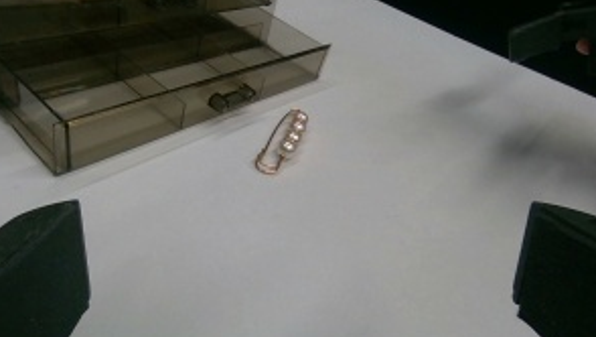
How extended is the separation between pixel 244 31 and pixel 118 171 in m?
0.19

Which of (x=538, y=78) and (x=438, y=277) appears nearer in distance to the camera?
(x=438, y=277)

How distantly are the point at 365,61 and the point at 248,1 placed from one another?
13.6 centimetres

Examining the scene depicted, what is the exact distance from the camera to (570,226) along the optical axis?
0.236 feet

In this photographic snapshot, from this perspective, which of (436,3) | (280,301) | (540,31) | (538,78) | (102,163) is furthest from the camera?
(436,3)

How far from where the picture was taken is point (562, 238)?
0.236 feet

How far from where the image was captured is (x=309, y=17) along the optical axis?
1.599 ft

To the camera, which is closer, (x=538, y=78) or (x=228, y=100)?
(x=228, y=100)

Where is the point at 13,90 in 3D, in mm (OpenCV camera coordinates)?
(-143, -39, 210)

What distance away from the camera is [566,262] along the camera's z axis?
0.233 ft

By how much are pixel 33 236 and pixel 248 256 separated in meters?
0.14

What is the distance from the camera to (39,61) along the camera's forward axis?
235mm

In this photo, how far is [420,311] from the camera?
209 millimetres

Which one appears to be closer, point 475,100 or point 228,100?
point 228,100

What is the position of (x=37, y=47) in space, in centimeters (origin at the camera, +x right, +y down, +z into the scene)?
(-14.1, -6.6, 22.9)

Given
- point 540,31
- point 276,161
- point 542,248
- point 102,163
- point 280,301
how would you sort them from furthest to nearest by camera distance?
point 540,31 → point 276,161 → point 102,163 → point 280,301 → point 542,248

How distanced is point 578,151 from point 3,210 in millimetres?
434

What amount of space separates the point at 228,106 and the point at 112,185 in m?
0.09

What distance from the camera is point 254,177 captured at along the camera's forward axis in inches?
9.86

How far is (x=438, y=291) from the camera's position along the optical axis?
0.22 m

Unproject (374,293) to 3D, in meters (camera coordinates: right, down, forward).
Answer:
(0.035, 0.059, 0.209)

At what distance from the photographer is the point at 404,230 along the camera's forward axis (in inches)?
9.89

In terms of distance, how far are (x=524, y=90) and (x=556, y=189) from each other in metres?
0.18
